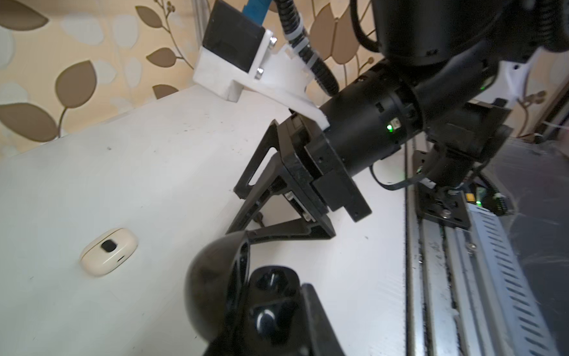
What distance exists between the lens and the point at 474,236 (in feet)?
1.064

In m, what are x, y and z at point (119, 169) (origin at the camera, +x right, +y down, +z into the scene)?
(-0.311, -0.015, 0.390)

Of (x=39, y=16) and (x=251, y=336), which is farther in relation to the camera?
(x=39, y=16)

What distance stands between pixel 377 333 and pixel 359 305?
27 mm

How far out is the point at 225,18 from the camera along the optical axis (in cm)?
11.8

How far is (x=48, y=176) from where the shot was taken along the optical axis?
0.367 m

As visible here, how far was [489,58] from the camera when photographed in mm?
128

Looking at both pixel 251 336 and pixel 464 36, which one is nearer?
pixel 251 336

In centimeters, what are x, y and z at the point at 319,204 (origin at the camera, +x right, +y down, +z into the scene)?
(2.2, 1.6, 13.9)

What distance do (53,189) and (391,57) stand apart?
0.503m

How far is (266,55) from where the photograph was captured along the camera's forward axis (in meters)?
0.135

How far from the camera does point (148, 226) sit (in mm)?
301

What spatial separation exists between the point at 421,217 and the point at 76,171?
0.598 meters

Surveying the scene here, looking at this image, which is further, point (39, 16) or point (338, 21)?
point (338, 21)

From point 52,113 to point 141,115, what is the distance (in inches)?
6.84

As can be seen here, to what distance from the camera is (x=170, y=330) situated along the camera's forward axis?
21.2 cm

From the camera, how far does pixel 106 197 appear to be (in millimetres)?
337

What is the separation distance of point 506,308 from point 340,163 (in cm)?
28.3

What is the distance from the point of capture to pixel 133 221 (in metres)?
0.305

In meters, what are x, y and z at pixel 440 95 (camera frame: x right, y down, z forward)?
(0.094, -0.047, 0.135)

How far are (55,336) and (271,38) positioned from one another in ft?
1.031

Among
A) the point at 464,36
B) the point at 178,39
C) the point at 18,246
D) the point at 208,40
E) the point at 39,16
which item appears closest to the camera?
the point at 464,36

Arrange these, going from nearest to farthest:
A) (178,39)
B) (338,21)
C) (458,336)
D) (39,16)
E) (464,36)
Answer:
(464,36)
(458,336)
(39,16)
(338,21)
(178,39)
